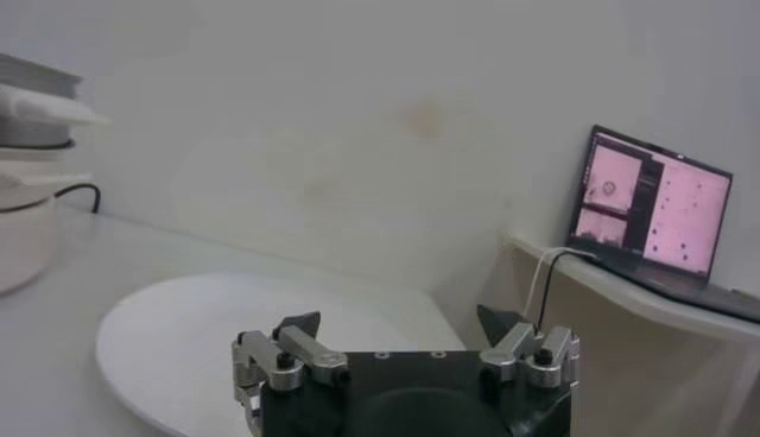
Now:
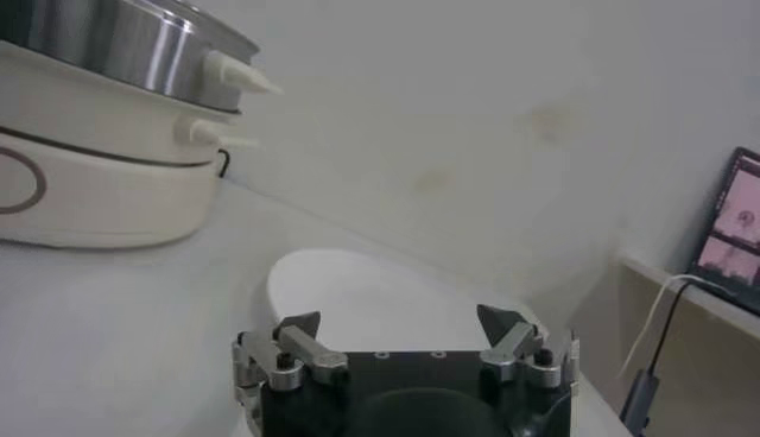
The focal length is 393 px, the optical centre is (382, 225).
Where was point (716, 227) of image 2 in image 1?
[586, 199]
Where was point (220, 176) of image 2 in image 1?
[92, 211]
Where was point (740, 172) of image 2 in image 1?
[599, 147]
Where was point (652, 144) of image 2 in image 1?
[521, 130]
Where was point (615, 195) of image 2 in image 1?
[496, 181]
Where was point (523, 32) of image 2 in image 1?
[385, 36]
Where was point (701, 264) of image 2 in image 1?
[578, 234]
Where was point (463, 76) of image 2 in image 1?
[334, 83]
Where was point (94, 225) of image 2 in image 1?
out of view
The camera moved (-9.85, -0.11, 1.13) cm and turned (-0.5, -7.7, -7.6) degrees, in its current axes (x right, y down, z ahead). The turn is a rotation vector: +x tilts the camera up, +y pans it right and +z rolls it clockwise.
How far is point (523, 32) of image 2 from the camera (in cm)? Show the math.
Match in image 1: (385, 36)
Lens distortion: small
Without the rotation = (385, 36) rotated by (0.5, 7.7, 7.6) degrees = (464, 35)
Shift in x = 464 - 523 = -59 px
Pixels from centre = 464 - 382 = 82 px
Depth = (focal length * move right - pixels from centre * move ahead) / shift = (393 * (-9.85) - 82 * 1.13) / (-59) = (-3871.05 - 92.66) / (-59) = -3963.71 / (-59) = 67.2 cm
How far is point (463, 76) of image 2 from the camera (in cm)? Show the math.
Match in image 1: (334, 83)
Lens distortion: small
Without the rotation = (334, 83) rotated by (0.5, 7.7, 7.6) degrees = (406, 78)
Shift in x = 406 - 463 = -57 px
Pixels from centre = 406 - 382 = 24 px
Depth = (focal length * move right - pixels from centre * move ahead) / shift = (393 * (-9.85) - 24 * 1.13) / (-57) = (-3871.05 - 27.12) / (-57) = -3898.17 / (-57) = 68.4 cm
